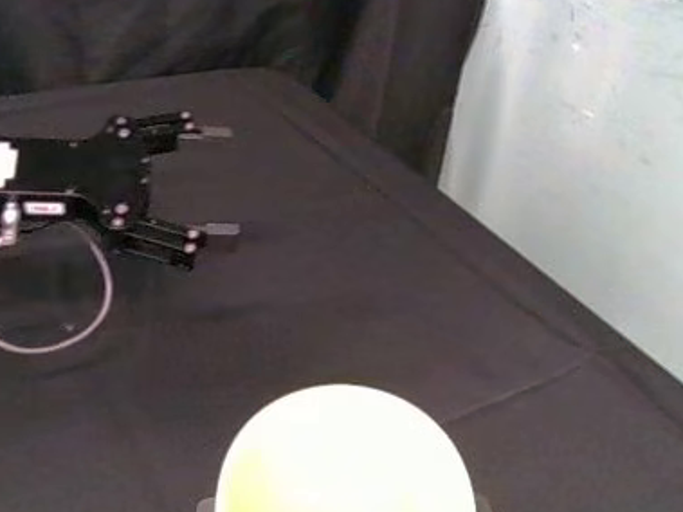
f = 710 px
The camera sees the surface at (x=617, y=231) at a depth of 33 in.
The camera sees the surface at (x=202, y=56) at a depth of 33 in.
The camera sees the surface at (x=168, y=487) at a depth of 15 in.
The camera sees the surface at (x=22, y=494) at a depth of 14 in.
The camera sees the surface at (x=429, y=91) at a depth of 34 in.
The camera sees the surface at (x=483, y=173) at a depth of 40 in.
